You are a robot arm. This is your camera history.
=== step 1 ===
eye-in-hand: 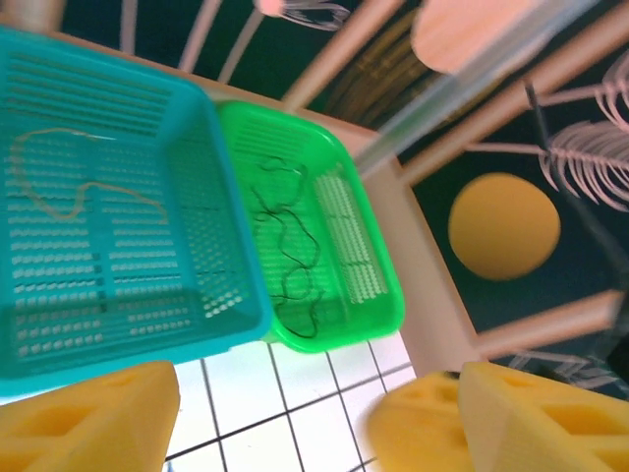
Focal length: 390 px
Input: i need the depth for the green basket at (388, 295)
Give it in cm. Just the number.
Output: 61.3
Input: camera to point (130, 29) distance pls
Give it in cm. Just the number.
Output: 43.2
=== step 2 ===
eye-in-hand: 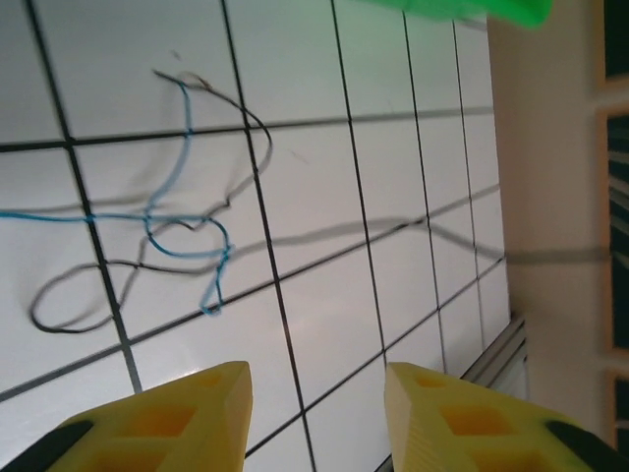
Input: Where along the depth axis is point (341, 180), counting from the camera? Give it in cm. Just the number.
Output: 30.2
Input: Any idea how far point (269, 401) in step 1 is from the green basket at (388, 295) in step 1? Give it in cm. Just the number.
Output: 24.2
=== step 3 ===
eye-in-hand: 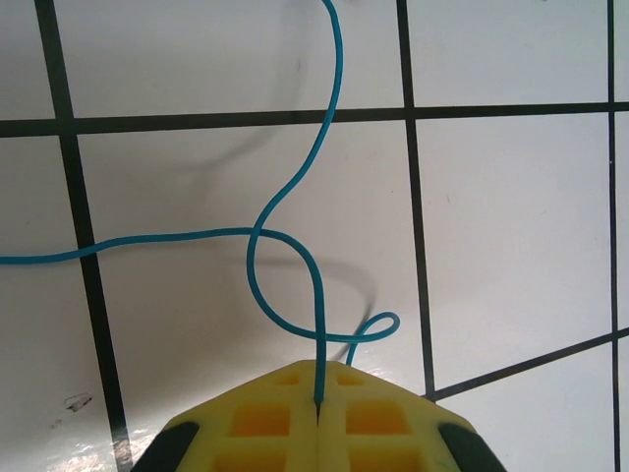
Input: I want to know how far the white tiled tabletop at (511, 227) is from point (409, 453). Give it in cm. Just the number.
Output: 11.4
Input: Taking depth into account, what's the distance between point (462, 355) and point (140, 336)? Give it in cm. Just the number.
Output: 11.0
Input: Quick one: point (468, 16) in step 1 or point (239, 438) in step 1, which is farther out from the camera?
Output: point (468, 16) in step 1
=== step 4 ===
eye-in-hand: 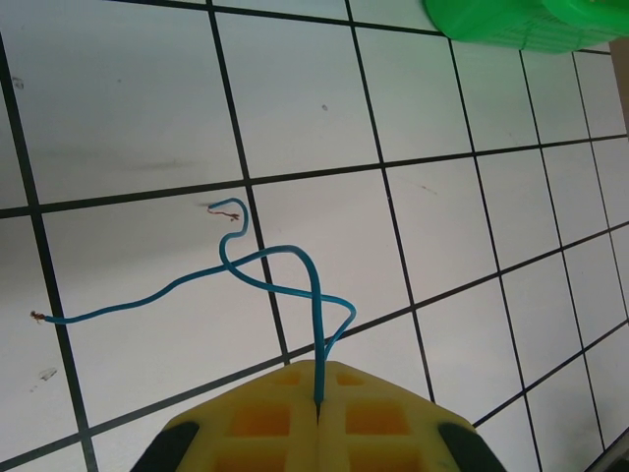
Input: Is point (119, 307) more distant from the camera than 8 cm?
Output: yes
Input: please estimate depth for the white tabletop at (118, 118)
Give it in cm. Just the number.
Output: 18.7
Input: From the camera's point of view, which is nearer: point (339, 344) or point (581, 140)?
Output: point (339, 344)
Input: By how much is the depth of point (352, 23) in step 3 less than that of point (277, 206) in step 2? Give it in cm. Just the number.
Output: 14.0
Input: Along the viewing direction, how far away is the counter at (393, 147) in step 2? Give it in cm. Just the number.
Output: 35.0
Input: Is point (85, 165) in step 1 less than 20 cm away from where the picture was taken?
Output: no
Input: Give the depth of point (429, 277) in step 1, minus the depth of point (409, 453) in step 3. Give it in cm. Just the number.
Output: 68.8
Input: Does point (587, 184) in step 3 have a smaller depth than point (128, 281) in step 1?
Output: yes
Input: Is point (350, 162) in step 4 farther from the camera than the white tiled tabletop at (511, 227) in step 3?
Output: yes
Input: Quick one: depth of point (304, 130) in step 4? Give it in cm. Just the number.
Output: 23.8
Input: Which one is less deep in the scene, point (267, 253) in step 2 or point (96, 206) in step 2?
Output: point (96, 206) in step 2
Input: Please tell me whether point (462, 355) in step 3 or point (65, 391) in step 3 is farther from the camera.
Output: point (462, 355) in step 3
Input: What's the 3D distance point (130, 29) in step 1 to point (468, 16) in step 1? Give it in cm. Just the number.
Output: 46.6
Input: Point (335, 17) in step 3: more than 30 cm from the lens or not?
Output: no
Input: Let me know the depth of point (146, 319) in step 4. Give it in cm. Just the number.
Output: 18.4
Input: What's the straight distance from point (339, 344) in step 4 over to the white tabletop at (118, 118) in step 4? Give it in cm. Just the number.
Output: 17.2
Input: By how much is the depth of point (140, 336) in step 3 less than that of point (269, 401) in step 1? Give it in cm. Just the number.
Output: 39.1
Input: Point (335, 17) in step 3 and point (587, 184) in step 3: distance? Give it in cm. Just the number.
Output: 12.3
